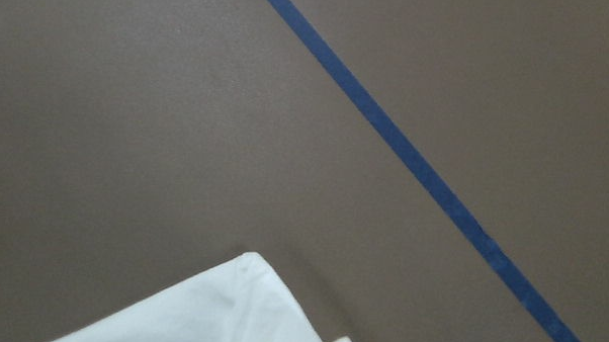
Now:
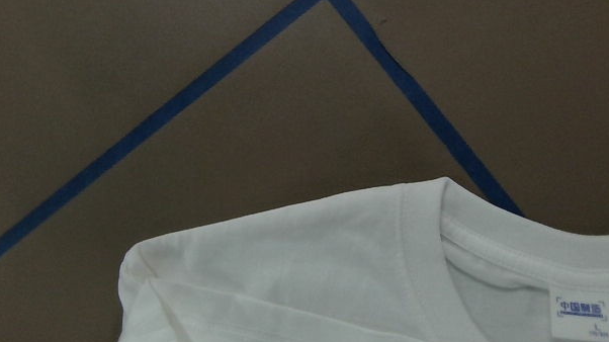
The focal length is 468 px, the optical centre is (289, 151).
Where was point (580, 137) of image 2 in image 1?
out of view
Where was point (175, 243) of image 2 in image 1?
out of view
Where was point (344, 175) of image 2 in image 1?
out of view
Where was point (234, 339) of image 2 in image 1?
out of view
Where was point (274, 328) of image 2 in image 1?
out of view
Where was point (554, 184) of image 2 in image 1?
out of view
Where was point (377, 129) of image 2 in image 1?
out of view
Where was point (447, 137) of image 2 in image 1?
out of view
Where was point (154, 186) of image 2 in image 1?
out of view
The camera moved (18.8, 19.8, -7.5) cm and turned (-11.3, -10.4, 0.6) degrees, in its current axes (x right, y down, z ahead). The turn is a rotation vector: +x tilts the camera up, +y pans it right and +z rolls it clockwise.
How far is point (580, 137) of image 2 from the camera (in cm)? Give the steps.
Same point in image 1: out of view, so can't triangulate
Depth by eye ≈ 24.5 cm
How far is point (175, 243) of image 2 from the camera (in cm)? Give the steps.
Same point in image 1: out of view, so can't triangulate
Depth by eye ≈ 26.3 cm
